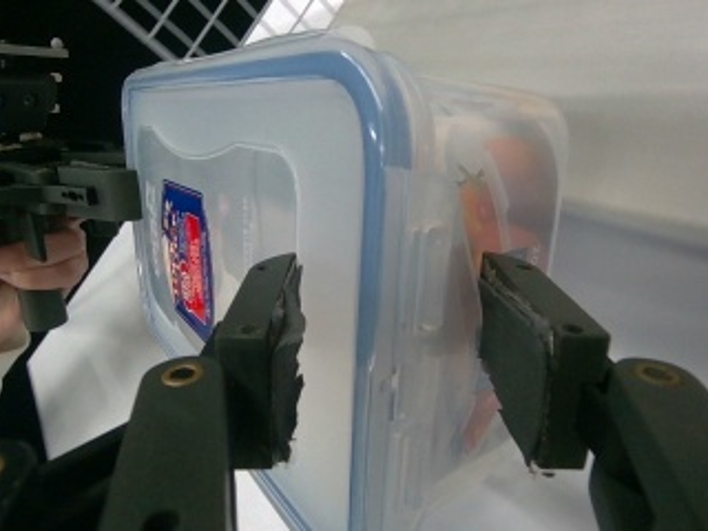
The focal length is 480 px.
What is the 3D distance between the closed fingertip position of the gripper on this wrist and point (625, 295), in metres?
0.101

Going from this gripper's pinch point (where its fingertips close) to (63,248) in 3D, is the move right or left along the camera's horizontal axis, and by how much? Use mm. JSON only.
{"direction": "left", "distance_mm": 188}

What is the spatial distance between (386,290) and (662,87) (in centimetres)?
16.5

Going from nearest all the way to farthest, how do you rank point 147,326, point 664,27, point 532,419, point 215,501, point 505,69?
point 215,501, point 532,419, point 664,27, point 505,69, point 147,326

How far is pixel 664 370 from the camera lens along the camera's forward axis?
0.071m

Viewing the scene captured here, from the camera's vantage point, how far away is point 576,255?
183 millimetres

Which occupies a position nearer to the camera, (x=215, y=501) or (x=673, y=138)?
(x=215, y=501)

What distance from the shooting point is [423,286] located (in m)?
0.089

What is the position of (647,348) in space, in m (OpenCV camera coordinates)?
(0.094, 0.027, 0.155)

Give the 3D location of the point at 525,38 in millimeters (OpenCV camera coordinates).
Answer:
(86, -113, 240)

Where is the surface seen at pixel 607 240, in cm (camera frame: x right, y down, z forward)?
(9.4, -0.9, 17.8)

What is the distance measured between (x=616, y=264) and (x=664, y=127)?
5.4 cm

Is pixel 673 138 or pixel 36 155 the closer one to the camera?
pixel 673 138

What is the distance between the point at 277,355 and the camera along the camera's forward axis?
76mm

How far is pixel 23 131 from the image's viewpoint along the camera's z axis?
0.268m

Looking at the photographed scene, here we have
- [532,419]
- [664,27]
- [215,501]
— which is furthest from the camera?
[664,27]

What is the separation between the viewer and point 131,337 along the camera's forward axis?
384 mm

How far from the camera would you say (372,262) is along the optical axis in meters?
0.087

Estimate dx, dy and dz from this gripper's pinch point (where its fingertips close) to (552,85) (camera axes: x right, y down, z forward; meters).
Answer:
(0.082, -0.090, 0.105)

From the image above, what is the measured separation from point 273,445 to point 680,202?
158 millimetres

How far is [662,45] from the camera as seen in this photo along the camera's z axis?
191 mm

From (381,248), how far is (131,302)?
382 millimetres

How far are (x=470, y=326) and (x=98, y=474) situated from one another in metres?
0.073

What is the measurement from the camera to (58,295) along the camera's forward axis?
31.1 cm

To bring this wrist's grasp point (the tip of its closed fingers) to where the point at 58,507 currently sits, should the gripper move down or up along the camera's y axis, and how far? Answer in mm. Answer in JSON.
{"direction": "down", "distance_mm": 22}

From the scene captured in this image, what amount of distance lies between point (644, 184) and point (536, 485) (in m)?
0.112

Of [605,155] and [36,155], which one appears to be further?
[36,155]
